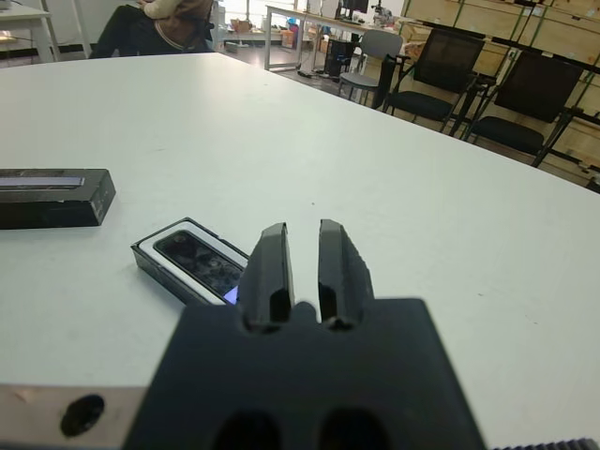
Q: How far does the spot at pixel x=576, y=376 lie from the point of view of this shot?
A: 195 millimetres
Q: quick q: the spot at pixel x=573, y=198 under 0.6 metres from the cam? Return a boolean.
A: true
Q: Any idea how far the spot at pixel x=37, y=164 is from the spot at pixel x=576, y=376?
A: 523 millimetres
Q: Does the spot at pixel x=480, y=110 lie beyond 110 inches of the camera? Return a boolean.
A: false
